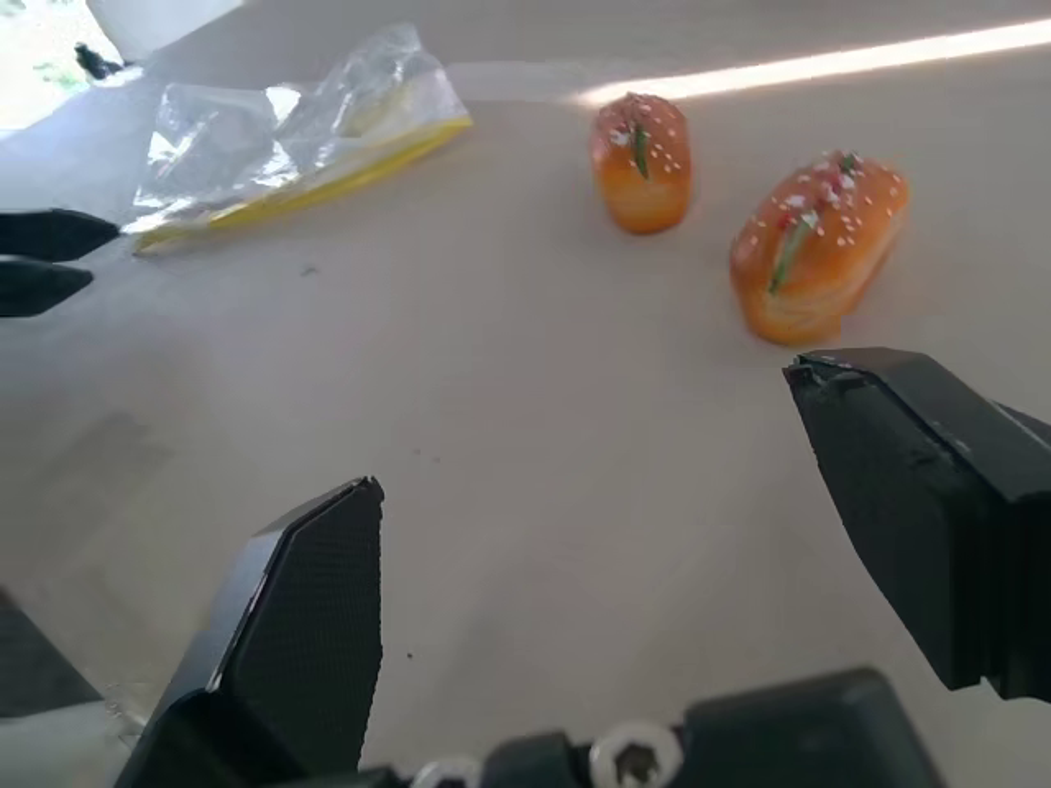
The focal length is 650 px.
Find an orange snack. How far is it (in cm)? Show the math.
Location: (641, 135)
Opposite edges: (634, 93), (648, 232)
Size in pixels = √((648 - 634)² + (232 - 93)²) = 140 px
Actual size ≈ 6.3 cm
Depth = focal length · actual size / size in pixels = 650 · 6.3 / 140 = 29.2 cm
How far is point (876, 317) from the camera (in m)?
0.222
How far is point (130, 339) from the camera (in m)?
0.324
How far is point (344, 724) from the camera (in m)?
0.077
